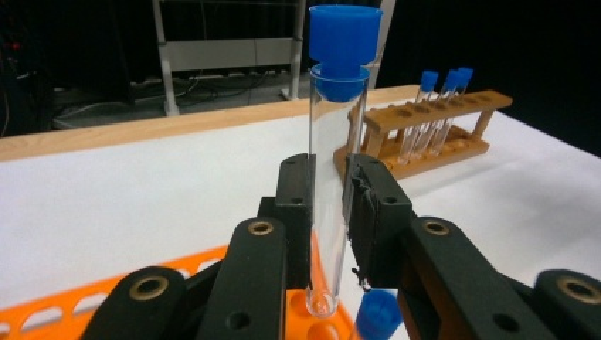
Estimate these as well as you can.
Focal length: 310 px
- Give me the depth of the tube at (338, 91). Answer in a sentence.
- The scene depth at the tube at (338, 91) is 62mm.
- Give me the depth of the orange rack at (71, 312). Answer in a sentence.
- The scene depth at the orange rack at (71, 312) is 169mm.
- Give me the depth of the spot at (101, 31). Answer in a sentence.
- The scene depth at the spot at (101, 31) is 1368mm.
- Give me the depth of the spot at (21, 122). Answer in a sentence.
- The scene depth at the spot at (21, 122) is 1194mm.
- Give me the depth of the spot at (46, 142). Answer in a sentence.
- The scene depth at the spot at (46, 142) is 406mm.
- Give me the depth of the spot at (160, 38). Answer in a sentence.
- The scene depth at the spot at (160, 38) is 1488mm.
- How far apart are the orange rack at (71, 312) and the tube at (338, 91) in real space, point to point? Reply in plain English.
- Straight-line distance, the orange rack at (71, 312) to the tube at (338, 91): 195mm.
- distance the spot at (21, 122) and the spot at (46, 142)
Answer in a sentence.
- Between the spot at (21, 122) and the spot at (46, 142), the distance is 1098mm.
